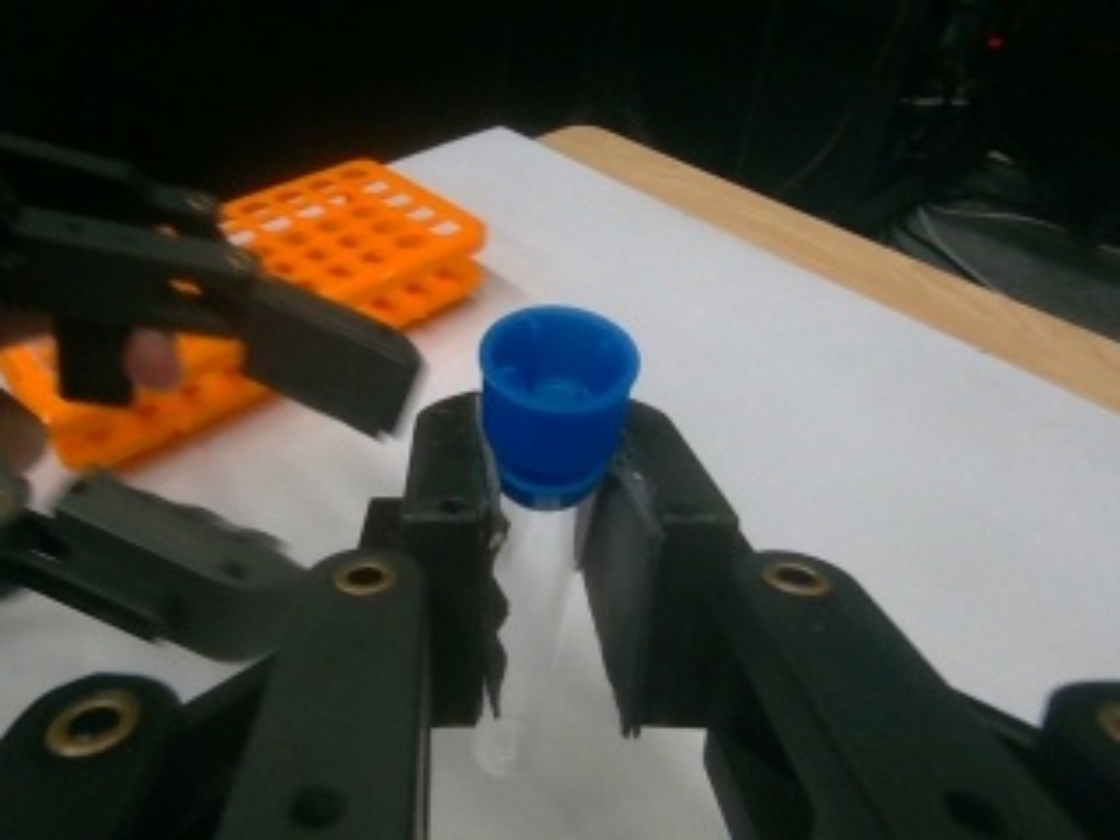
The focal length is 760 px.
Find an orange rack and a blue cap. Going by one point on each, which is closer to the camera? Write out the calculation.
Orange rack: pixel (362, 236), depth ≈ 40.8 cm
Blue cap: pixel (558, 358), depth ≈ 7.1 cm
Comparison: 7.1 < 40.8
Answer: blue cap
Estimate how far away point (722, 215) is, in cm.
54.5
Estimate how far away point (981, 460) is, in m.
0.337
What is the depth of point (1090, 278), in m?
1.554
